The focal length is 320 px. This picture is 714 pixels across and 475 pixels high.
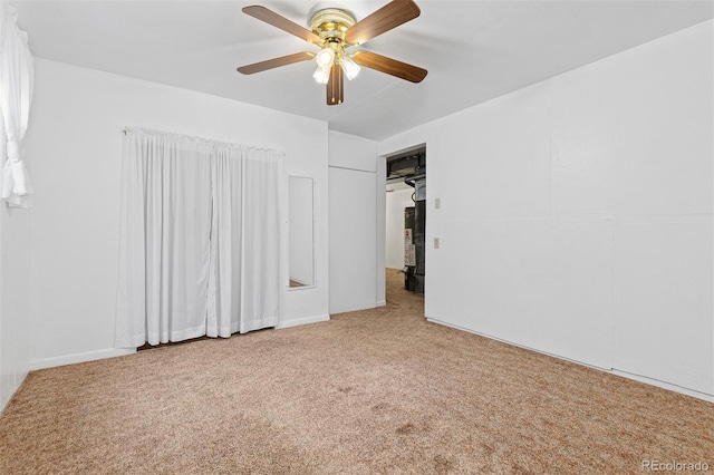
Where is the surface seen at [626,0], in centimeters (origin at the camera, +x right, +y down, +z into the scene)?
(169, -149, 199)

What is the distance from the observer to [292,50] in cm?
258

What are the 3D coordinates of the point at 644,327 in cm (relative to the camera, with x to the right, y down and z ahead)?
(223, 70, 246)

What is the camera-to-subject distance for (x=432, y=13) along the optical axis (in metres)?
2.09

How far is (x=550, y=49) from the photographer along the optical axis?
253 centimetres

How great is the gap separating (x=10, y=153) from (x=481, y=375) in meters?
3.68

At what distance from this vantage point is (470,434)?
1814 millimetres

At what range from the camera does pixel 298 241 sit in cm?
407

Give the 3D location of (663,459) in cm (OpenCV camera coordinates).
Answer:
(156, 114, 162)

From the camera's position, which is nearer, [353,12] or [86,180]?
[353,12]

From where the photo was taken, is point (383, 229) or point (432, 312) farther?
point (383, 229)

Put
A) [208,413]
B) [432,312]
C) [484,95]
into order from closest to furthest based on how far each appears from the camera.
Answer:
[208,413] < [484,95] < [432,312]

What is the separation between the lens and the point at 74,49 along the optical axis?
2.55 meters

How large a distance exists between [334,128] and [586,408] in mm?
4026

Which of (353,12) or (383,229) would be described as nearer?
(353,12)

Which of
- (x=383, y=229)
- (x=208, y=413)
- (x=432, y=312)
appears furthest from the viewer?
(x=383, y=229)

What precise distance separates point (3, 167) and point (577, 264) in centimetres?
435

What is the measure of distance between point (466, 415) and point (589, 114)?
267 cm

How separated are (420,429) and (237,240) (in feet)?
8.76

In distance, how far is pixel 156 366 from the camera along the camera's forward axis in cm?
272

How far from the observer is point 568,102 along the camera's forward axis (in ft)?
9.50

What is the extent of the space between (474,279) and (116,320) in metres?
3.70

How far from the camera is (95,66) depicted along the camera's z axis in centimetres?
282
